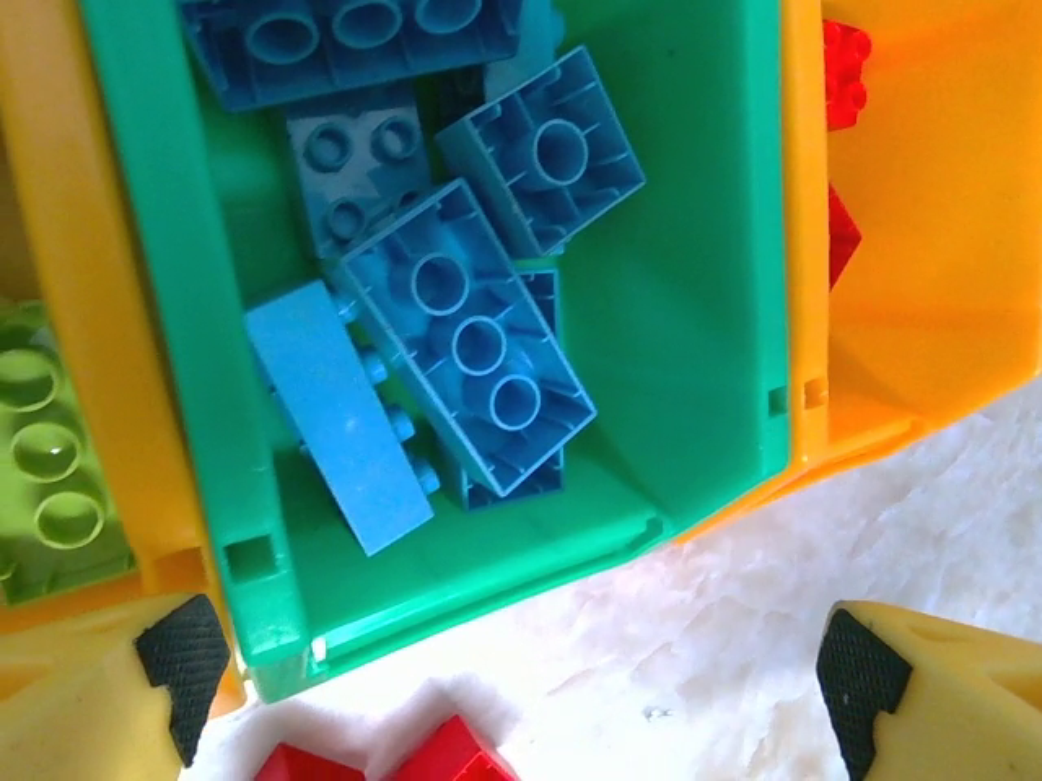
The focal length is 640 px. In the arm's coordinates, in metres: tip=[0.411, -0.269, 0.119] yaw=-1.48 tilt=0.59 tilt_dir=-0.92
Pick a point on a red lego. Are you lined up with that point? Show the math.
Red lego: pixel (849, 44)
Where the gripper would land: (376, 503)
Error right in the picture ≈ 0.167 m
Error up in the picture ≈ 0.131 m
Picture right, in the arm's axes = (cos(yaw), sin(yaw)) = (cos(-1.48), sin(-1.48)) = (0.091, -0.996)
Picture up, in the arm's axes = (-sin(yaw), cos(yaw)) = (0.996, 0.091)
Move = error right × picture right + error up × picture up = 0.167 × (0.091, -0.996) + 0.131 × (0.996, 0.091) = (0.146, -0.154) m
New position = tip + move = (0.411, -0.269) + (0.146, -0.154) = (0.557, -0.423) m
Length of the move = √(0.146² + (-0.154)²) = 0.212 m
Lined up (within 0.02 m)? 0.212 ≥ 0.02, so no
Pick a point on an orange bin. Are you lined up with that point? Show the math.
Orange bin: pixel (70, 251)
Where the gripper would land: (376, 503)
Error right in the picture ≈ -0.052 m
Error up in the picture ≈ 0.054 m
Picture right, in the arm's axes = (cos(yaw), sin(yaw)) = (cos(-1.48), sin(-1.48)) = (0.091, -0.996)
Picture up, in the arm's axes = (-sin(yaw), cos(yaw)) = (0.996, 0.091)
Move = error right × picture right + error up × picture up = -0.052 × (0.091, -0.996) + 0.054 × (0.996, 0.091) = (0.049, 0.057) m
New position = tip + move = (0.411, -0.269) + (0.049, 0.057) = (0.460, -0.212) m
Length of the move = √(0.049² + 0.057²) = 0.075 m
Lined up (within 0.02 m)? 0.075 ≥ 0.02, so no
